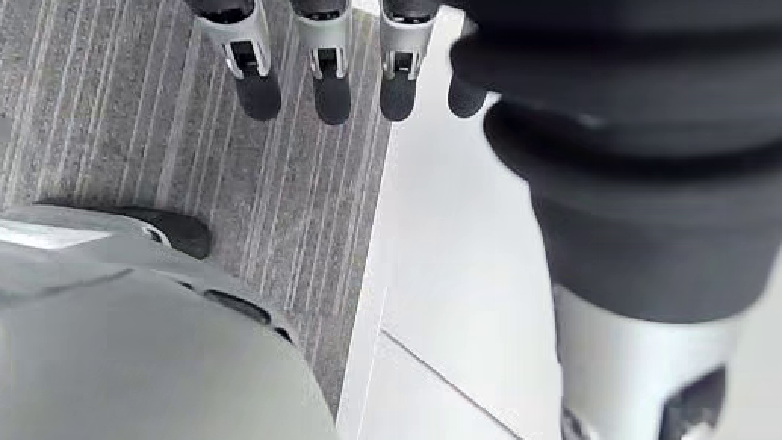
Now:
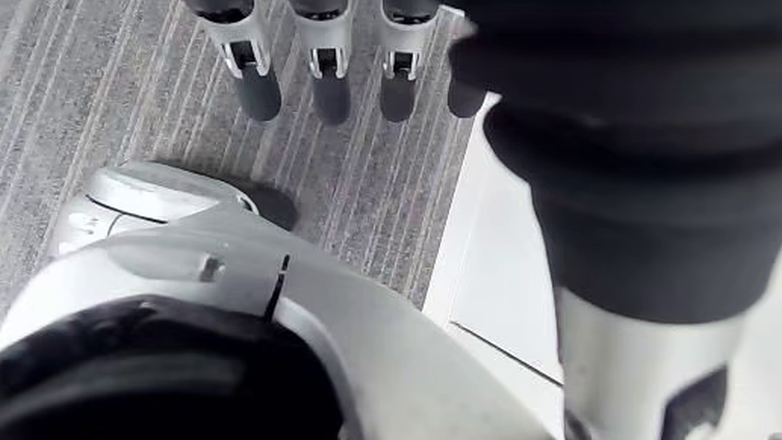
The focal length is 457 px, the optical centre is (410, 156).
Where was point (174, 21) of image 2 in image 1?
[45, 41]
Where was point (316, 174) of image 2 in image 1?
[230, 193]
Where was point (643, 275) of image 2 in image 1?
on the gripper
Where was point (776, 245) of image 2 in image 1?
on the gripper
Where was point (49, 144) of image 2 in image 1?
out of view
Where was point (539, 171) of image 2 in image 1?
on the gripper
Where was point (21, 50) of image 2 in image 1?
out of view
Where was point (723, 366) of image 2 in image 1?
on the gripper
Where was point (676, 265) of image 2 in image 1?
on the gripper
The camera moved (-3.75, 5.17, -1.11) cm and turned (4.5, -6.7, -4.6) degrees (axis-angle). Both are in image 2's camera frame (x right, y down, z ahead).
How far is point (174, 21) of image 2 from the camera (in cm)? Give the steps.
Match in image 1: (45, 41)
Lens distortion: small
With the camera's turn undone = (45, 41) rotated by (-4.5, 6.7, 4.6) degrees = (138, 62)
Disparity in y = 62 - 21 = 41 px
Pixels from centre = 62 - 156 = -94 px
Depth = (focal length × move down - pixels from centre × move ahead) / disparity = (457 × 5.17 - (-94) × (-1.11)) / 41 = (2362.69 - 104.34) / 41 = 2258.35 / 41 = 55.1 cm
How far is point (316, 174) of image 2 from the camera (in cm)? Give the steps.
Match in image 1: (230, 193)
Lens distortion: small
With the camera's turn undone = (230, 193) rotated by (-4.5, 6.7, 4.6) degrees = (284, 215)
Disparity in y = 215 - 174 = 41 px
Pixels from centre = 215 - 156 = 59 px
Depth = (focal length × move down - pixels from centre × move ahead) / disparity = (457 × 5.17 - 59 × (-1.11)) / 41 = (2362.69 - (-65.49)) / 41 = 2428.18 / 41 = 59.2 cm
